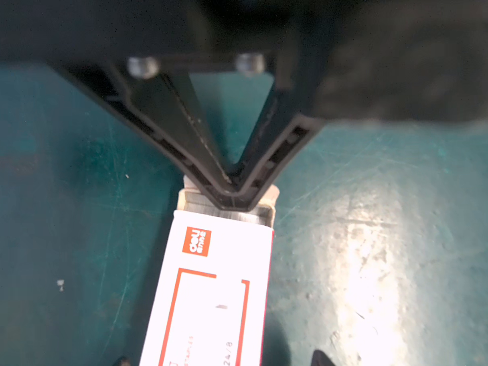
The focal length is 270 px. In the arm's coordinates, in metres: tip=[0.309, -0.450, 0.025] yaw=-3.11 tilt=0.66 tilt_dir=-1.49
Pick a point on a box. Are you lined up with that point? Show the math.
Box: at (207, 316)
Spot straight below the gripper: (217, 363)
Gap right in the image ≈ -0.004 m
Gap up in the image ≈ 0.015 m
Image right, in the arm's axes = (cos(yaw), sin(yaw)) = (cos(-3.11), sin(-3.11)) = (-1.000, -0.032)
Image up, in the arm's axes = (-sin(yaw), cos(yaw)) = (0.032, -1.000)
Move = gap right × image right + gap up × image up = -0.004 × (-1.000, -0.032) + 0.015 × (0.032, -1.000) = (0.004, -0.015) m
Goal = tip + move = (0.309, -0.450) + (0.004, -0.015) = (0.313, -0.465) m
Distance to move = √(0.004² + (-0.015)²) = 0.016 m
Lined up (within 0.02 m)? 0.016 < 0.02, so yes
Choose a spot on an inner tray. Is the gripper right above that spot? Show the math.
Inner tray: at (270, 204)
Spot straight below the gripper: (217, 363)
Gap right in the image ≈ 0.021 m
Gap up in the image ≈ 0.052 m
Image right, in the arm's axes = (cos(yaw), sin(yaw)) = (cos(-3.11), sin(-3.11)) = (-1.000, -0.032)
Image up, in the arm's axes = (-sin(yaw), cos(yaw)) = (0.032, -1.000)
Move = gap right × image right + gap up × image up = 0.021 × (-1.000, -0.032) + 0.052 × (0.032, -1.000) = (-0.019, -0.053) m
Goal = tip + move = (0.309, -0.450) + (-0.019, -0.053) = (0.290, -0.503) m
Distance to move = √((-0.019)² + (-0.053)²) = 0.056 m
Lined up (within 0.02 m)? 0.056 ≥ 0.02, so no
